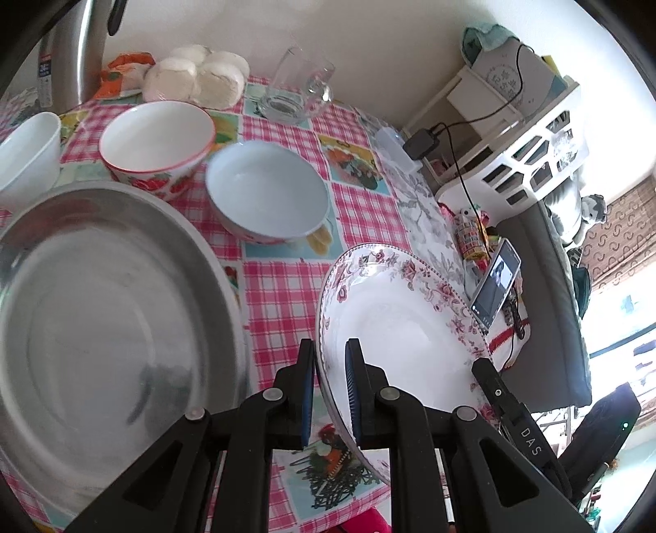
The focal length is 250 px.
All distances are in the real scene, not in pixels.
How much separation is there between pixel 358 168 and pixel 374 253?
0.830 feet

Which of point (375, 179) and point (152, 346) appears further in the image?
point (375, 179)

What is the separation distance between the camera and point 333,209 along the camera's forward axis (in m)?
0.298

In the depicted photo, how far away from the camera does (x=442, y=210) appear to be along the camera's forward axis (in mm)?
472

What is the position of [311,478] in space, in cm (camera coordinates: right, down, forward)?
(-1.3, 16.5, 16.4)

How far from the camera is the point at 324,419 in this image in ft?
0.633

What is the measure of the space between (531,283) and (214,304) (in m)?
0.817

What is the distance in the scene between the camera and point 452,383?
0.172 m

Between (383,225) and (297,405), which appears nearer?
(297,405)

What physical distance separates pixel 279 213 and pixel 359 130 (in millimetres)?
326

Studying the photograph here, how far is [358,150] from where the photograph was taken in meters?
0.392

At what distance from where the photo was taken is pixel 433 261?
0.372m

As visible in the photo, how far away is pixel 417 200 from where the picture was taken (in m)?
0.428

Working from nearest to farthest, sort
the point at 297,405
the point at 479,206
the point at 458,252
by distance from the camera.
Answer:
the point at 297,405, the point at 458,252, the point at 479,206

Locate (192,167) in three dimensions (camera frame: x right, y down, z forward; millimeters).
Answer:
(-108, -92, 165)

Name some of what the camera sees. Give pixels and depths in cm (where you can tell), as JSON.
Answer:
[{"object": "white bowl", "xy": [27, 152]}, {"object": "strawberry-patterned bowl", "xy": [158, 140], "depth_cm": 17.7}, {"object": "glass mug", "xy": [299, 86]}, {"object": "large steel plate", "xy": [103, 328]}, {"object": "checked tablecloth", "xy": [287, 295], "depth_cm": 22.5}, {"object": "pale blue bowl", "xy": [267, 193], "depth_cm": 22.2}]

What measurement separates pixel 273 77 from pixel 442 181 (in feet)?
1.412

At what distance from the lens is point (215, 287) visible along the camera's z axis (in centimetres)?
14.4
